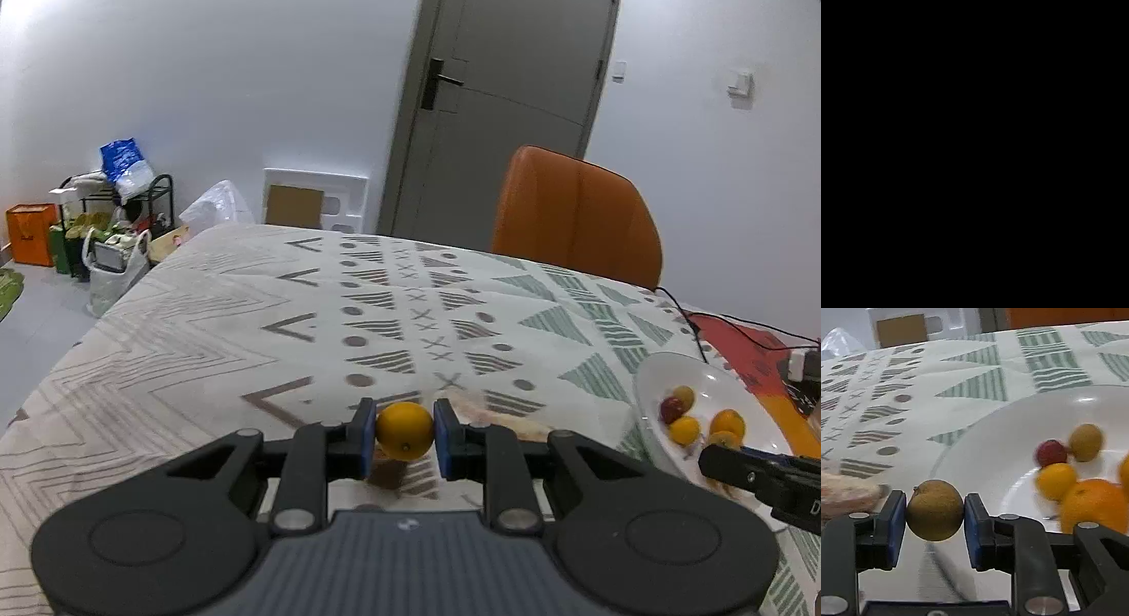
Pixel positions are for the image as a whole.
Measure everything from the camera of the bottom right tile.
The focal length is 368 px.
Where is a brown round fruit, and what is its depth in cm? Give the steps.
Position in the image: (935, 511)
Opposite edges: (923, 539), (948, 483)
Size in the image = √((948 - 923)² + (539 - 483)²) = 61 px
Actual size ≈ 2.2 cm
Distance from the camera = focal length · actual size / size in the image = 368 · 2.2 / 61 = 13.3 cm
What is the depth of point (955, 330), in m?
1.724
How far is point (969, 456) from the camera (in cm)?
23.9
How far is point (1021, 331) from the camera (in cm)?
50.0
